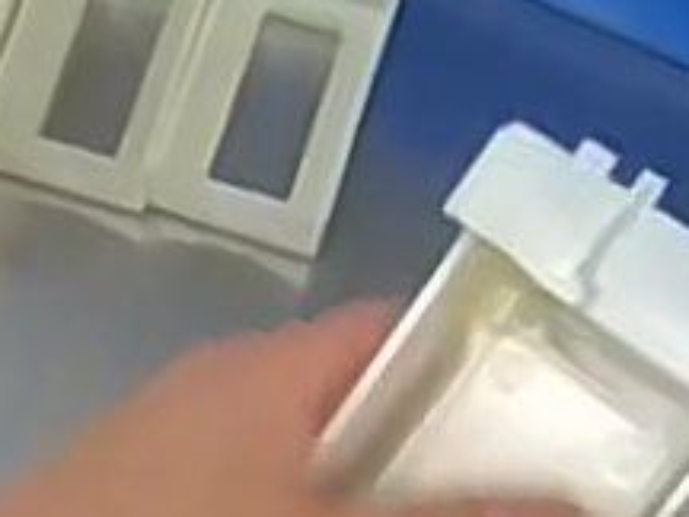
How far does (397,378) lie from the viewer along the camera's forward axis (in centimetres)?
30.4

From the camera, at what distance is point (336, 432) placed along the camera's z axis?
30.1 cm

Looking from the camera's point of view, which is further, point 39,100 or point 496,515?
point 39,100

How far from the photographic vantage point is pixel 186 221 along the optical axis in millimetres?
558

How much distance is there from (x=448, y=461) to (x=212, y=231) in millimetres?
257

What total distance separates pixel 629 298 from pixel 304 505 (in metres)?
0.059

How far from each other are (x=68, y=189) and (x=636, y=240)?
294 millimetres

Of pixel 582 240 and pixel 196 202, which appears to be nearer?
pixel 582 240

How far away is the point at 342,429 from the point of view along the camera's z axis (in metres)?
0.301

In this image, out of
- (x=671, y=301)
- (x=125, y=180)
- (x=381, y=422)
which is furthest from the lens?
(x=125, y=180)

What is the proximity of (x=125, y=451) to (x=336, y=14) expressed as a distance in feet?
0.979

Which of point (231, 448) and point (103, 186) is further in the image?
point (103, 186)

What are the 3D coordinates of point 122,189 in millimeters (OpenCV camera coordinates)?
(-63, -19, 545)

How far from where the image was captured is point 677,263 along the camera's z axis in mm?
274

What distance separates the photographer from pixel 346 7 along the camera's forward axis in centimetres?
56.8

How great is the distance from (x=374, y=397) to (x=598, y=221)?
4.8 cm

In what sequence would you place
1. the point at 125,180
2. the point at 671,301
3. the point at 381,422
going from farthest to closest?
1. the point at 125,180
2. the point at 381,422
3. the point at 671,301

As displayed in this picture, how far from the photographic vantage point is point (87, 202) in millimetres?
548

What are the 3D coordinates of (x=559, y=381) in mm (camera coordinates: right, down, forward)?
(33, 19, 309)

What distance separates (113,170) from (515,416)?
258mm

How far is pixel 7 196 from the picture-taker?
23.17 inches

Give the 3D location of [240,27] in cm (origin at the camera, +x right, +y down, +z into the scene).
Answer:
(-3.1, -6.8, 56.9)

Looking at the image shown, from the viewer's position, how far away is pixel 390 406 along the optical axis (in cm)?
30.7
